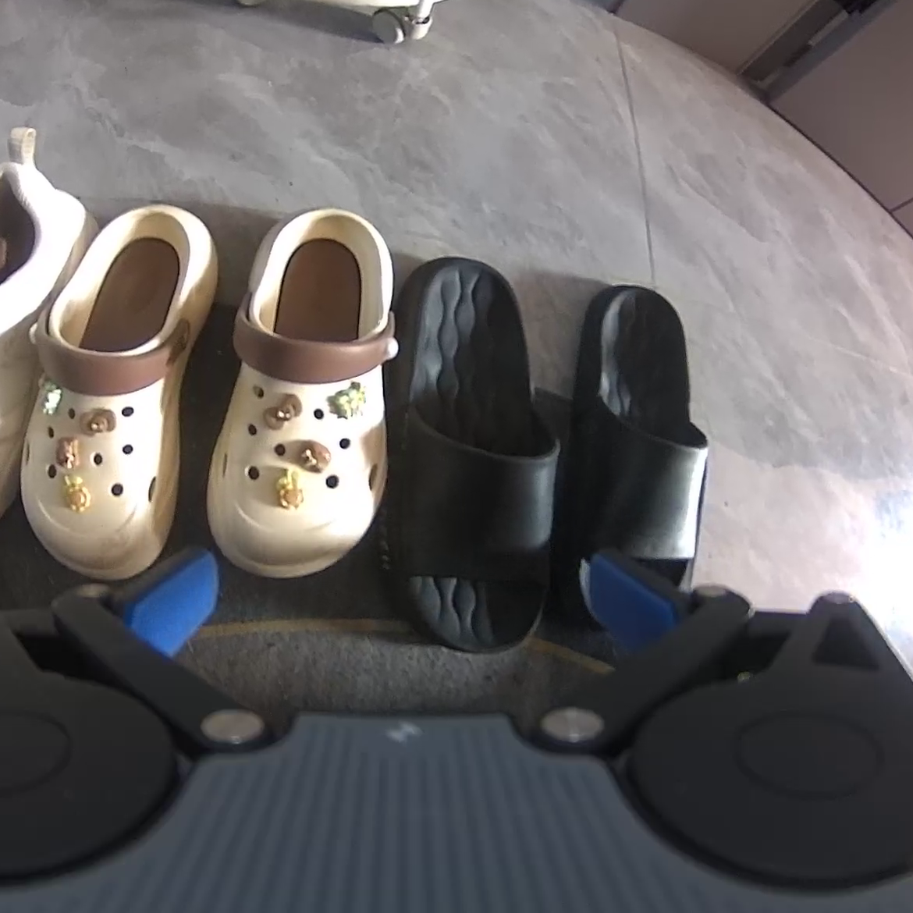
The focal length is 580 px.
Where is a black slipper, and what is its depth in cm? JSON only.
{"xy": [470, 489], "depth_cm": 36.1}
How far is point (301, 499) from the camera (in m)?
0.327
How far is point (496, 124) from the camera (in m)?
0.484
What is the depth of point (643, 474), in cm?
37.9
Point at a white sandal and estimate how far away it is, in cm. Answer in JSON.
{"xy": [296, 475], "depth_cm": 32.7}
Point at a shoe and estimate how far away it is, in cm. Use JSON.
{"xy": [119, 285], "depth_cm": 36.1}
